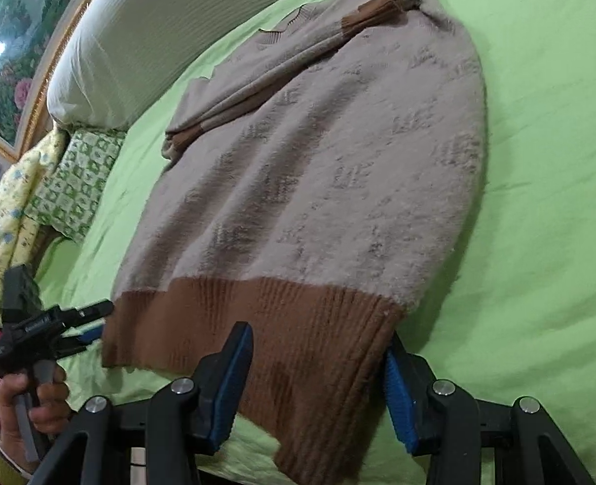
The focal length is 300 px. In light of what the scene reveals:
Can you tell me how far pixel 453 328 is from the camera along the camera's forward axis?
10.5 centimetres

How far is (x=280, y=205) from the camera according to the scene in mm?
185

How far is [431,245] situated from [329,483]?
0.352ft

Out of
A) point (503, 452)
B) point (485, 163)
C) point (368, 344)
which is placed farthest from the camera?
point (485, 163)

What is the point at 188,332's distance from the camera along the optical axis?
0.18 meters

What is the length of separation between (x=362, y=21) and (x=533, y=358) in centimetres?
29.1

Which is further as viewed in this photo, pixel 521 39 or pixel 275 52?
pixel 275 52

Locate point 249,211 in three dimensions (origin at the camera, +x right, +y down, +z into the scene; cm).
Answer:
(-3.0, -1.9, 19.0)

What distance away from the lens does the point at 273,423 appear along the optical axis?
0.13 meters

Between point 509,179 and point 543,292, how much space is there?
55 mm

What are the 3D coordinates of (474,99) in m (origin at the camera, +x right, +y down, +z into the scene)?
(0.092, -0.077, 0.130)

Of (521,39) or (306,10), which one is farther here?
(306,10)

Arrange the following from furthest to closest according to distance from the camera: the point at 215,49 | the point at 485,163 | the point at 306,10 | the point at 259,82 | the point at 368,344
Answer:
the point at 215,49
the point at 306,10
the point at 259,82
the point at 485,163
the point at 368,344

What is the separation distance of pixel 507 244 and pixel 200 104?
394 millimetres

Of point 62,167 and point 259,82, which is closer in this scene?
point 259,82

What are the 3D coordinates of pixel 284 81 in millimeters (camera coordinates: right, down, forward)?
(-15, -166, 286)

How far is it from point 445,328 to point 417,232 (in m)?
0.04

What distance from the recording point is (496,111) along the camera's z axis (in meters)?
0.13

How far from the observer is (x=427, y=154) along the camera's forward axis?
0.426ft

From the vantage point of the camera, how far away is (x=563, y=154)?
98 mm

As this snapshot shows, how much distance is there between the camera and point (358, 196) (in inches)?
5.69

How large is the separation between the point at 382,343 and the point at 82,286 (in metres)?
0.60

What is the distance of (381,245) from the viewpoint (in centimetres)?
12.0
